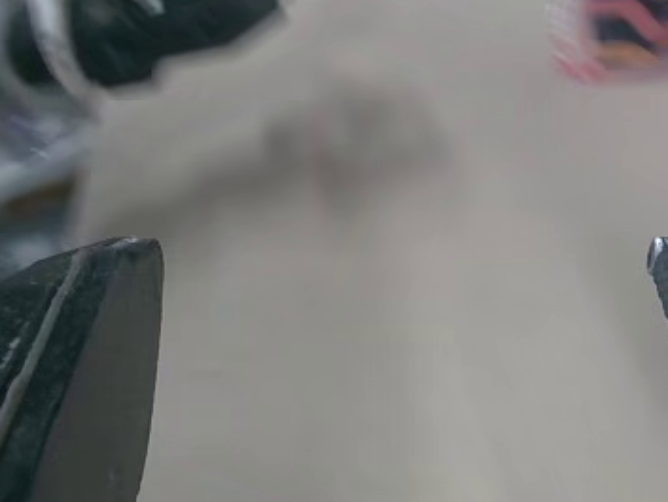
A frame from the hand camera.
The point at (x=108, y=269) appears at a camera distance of 3.1 in.
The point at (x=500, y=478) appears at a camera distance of 8.6 in.
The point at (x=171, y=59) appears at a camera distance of 14.8 in.
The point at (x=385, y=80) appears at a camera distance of 17.2 in.
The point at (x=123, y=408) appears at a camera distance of 3.2 in.
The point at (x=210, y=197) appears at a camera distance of 15.9 in.
